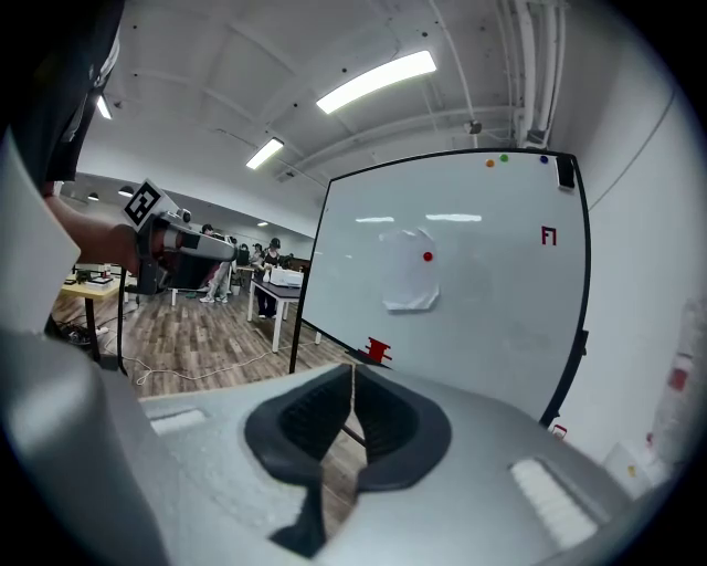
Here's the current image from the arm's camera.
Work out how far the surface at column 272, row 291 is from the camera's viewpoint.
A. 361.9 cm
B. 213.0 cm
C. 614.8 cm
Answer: B
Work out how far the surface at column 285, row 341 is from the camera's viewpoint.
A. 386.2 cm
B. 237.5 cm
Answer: B
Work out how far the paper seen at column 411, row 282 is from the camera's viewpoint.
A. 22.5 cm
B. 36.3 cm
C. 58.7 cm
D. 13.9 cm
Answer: C
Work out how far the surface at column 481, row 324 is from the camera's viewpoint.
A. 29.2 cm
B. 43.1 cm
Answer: B
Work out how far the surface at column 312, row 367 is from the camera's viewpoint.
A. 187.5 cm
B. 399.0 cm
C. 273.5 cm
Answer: A
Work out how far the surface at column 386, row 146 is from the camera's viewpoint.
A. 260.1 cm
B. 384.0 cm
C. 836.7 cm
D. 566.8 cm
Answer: A
